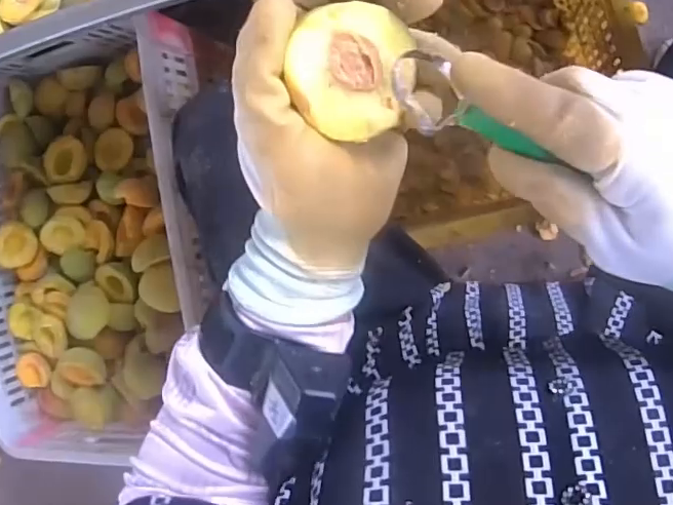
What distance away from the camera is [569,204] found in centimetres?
23.5

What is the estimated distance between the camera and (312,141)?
257 mm

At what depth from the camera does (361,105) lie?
26.1cm

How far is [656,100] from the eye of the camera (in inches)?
8.96

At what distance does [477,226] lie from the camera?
1.910 ft

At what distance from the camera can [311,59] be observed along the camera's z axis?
24.7 cm

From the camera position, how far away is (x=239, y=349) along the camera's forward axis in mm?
296

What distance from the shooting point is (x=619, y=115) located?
0.214 meters

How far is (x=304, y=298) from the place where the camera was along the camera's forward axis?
29.2 centimetres
